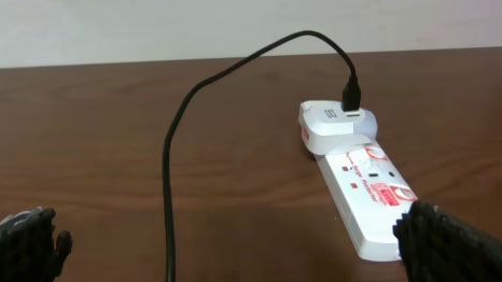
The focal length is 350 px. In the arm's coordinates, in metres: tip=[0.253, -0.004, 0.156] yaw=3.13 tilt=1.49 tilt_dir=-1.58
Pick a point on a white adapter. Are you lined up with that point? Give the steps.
White adapter: at (372, 194)
Going straight down, the gripper lands: below the image
Gap right in the image ≈ 0.123 m
Gap up in the image ≈ 0.159 m
Image right, in the arm's axes = (cos(yaw), sin(yaw)) = (cos(3.13), sin(3.13)) = (-1.000, 0.012)
Image up, in the arm's axes = (-sin(yaw), cos(yaw)) = (-0.012, -1.000)
Move = gap right × image right + gap up × image up = 0.123 × (-1.000, 0.012) + 0.159 × (-0.012, -1.000) = (-0.125, -0.158) m
Target = tip + move = (0.253, -0.004) + (-0.125, -0.158) = (0.128, -0.162) m
Length of the move = √((-0.125)² + (-0.158)²) = 0.201 m
Lined up (within 0.02 m)? 0.201 ≥ 0.02, so no
